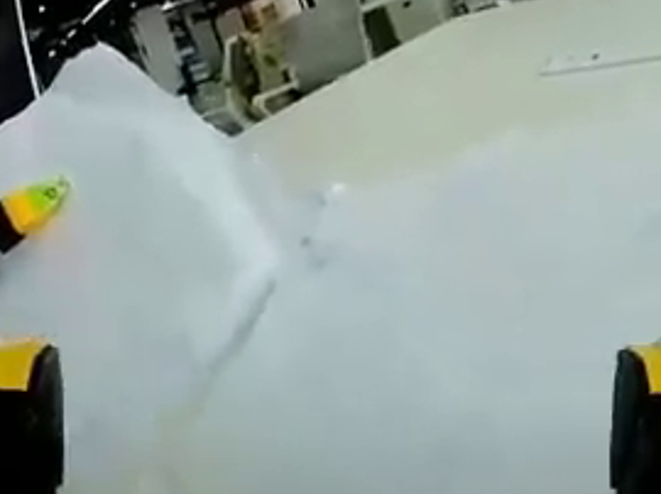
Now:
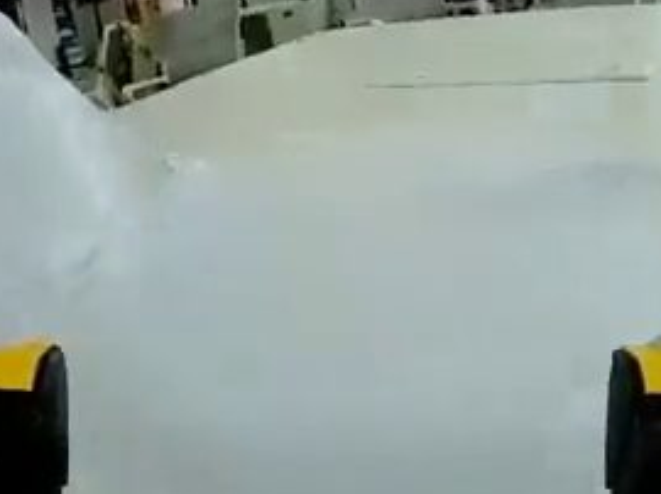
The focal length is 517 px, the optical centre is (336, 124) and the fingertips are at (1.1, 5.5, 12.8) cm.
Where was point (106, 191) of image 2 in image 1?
[246, 234]
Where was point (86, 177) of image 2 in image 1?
[221, 219]
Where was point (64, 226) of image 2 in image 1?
[202, 278]
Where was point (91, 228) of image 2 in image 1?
[232, 278]
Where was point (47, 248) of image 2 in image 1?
[185, 305]
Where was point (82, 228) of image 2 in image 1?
[221, 279]
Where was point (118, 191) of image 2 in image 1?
[260, 233]
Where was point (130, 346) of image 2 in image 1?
[282, 409]
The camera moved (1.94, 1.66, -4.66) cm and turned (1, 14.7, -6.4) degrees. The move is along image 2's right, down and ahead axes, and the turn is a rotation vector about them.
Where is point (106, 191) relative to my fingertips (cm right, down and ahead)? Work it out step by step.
In image 1: (246, 234)
Lens distortion: noticeable, but triangulation still works here
Corrected for the turn = (246, 234) rotated by (-1, -14.7, 6.4) degrees = (85, 234)
Shift in y = 234 - 191 = 43 px
Pixels from centre = 234 - 124 = 110 px
Depth = (focal length · move down - pixels from centre · move ahead) / shift = (517 · 1.66 - 110 · (-4.66)) / 43 = (858.22 - (-512.6)) / 43 = 1370.82 / 43 = 31.9 cm
Right of the camera ≈ -15.3 cm
Down from the camera ≈ 4.5 cm
Offset = (right, down, depth) - fingertips = (-15.3, 4.5, 31.9) - (1.1, 5.5, 12.8) = (-16.4, -1.0, 19.1) cm
If I closed now, would that point be between the fingertips? no
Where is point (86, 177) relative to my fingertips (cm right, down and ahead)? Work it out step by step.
In image 1: (221, 219)
Lens distortion: noticeable, but triangulation still works here
Corrected for the turn = (221, 219) rotated by (-1, -14.7, 6.4) degrees = (57, 216)
Shift in y = 216 - 177 = 39 px
Pixels from centre = 216 - 124 = 92 px
Depth = (focal length · move down - pixels from centre · move ahead) / shift = (517 · 1.66 - 92 · (-4.66)) / 39 = (858.22 - (-428.72)) / 39 = 1286.94 / 39 = 33.0 cm
Right of the camera ≈ -17.4 cm
Down from the camera ≈ 3.7 cm
Offset = (right, down, depth) - fingertips = (-17.4, 3.7, 33.0) - (1.1, 5.5, 12.8) = (-18.5, -1.8, 20.2) cm
If I closed now, would that point be between the fingertips? no
